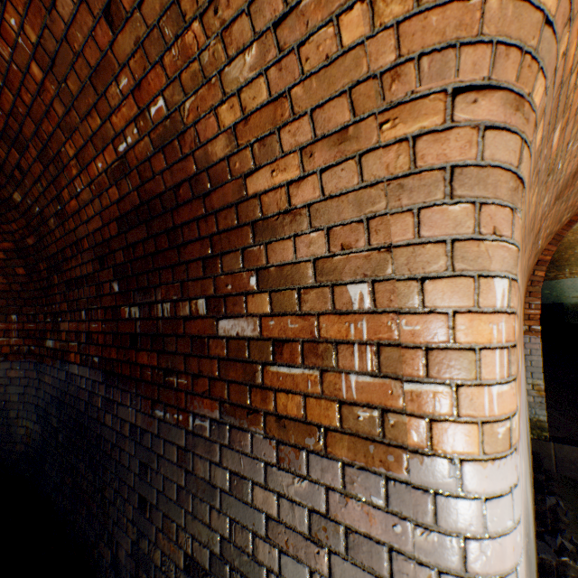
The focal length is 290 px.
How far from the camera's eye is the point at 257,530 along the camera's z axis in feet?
3.63

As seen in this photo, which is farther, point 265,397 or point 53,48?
point 53,48

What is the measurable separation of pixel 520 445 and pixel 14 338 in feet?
15.7

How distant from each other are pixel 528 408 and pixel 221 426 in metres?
5.41

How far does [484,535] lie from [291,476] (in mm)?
569

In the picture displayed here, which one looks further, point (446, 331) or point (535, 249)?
point (535, 249)

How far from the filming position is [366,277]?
862 millimetres

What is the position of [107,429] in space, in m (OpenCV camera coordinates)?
(-1.27, 0.99, 2.03)

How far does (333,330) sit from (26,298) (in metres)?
4.11

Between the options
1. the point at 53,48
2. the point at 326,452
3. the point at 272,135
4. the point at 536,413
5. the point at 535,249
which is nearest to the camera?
the point at 326,452

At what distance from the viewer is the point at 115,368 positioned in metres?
2.01

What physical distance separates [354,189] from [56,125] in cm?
205

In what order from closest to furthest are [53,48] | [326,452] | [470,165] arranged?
[470,165]
[326,452]
[53,48]

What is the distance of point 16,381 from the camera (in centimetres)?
343

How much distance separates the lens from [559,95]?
108 centimetres

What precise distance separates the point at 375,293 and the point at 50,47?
204 centimetres

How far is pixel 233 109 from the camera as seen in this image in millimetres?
1089

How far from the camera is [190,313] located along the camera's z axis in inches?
56.9

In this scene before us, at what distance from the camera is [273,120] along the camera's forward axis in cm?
100

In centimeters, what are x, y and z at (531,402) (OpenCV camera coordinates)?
(382, 179, 456)

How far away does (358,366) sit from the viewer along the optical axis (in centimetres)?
88

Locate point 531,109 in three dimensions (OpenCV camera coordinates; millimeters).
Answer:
(657, -486, 783)

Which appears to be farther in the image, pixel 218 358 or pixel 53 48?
pixel 53 48
